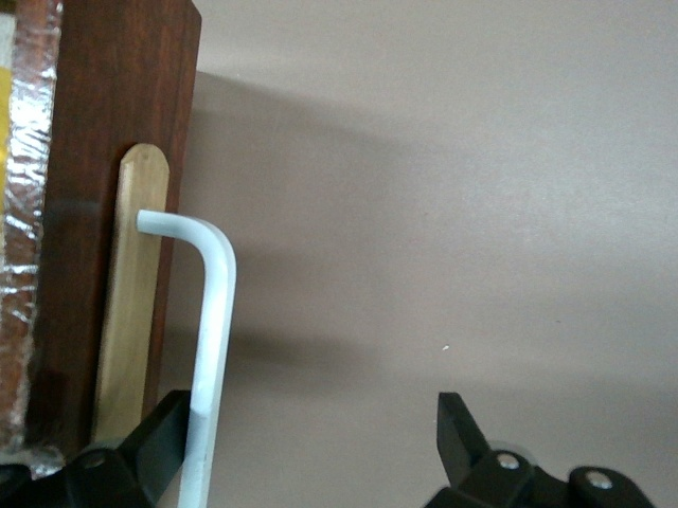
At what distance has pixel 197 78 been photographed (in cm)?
27.5

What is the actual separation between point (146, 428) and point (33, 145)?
8.5cm

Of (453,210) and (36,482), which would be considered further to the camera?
(453,210)

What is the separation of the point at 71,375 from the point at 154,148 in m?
0.080

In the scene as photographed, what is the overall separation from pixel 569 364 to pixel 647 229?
103mm

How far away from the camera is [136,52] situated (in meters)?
0.139

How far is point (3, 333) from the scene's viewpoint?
110mm

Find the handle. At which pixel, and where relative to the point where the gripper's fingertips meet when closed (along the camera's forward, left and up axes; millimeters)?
[212, 318], offset (-31, 32, 43)

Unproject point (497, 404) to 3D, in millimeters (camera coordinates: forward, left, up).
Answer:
(279, -106, -100)

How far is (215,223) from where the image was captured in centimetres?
28.1

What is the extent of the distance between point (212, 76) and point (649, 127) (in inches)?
11.34

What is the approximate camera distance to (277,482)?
291mm

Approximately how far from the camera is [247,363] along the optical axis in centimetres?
28.7

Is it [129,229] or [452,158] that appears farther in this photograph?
[452,158]

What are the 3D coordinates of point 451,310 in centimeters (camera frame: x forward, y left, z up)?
(27.6, -7.4, -3.5)

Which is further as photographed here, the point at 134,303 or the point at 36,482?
the point at 134,303

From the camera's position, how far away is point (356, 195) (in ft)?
0.901

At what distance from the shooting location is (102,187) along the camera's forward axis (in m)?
0.130
